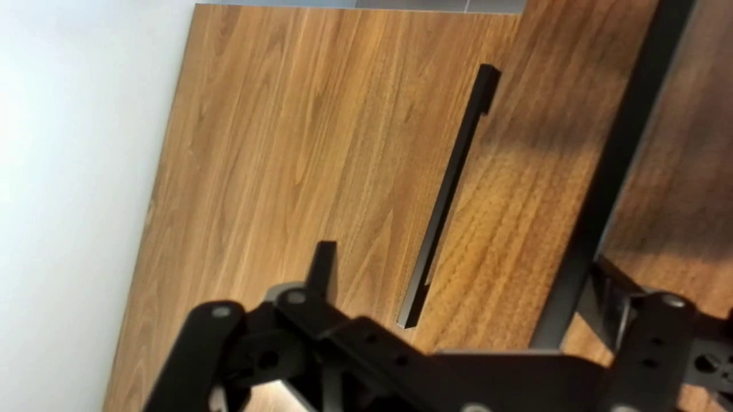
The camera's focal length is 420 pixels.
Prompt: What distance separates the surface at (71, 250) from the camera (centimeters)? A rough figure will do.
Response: 64

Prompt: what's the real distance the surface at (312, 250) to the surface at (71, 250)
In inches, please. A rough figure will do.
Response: 17

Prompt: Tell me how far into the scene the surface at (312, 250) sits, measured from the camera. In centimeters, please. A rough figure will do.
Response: 46

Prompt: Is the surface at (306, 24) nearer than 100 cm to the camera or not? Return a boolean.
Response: true

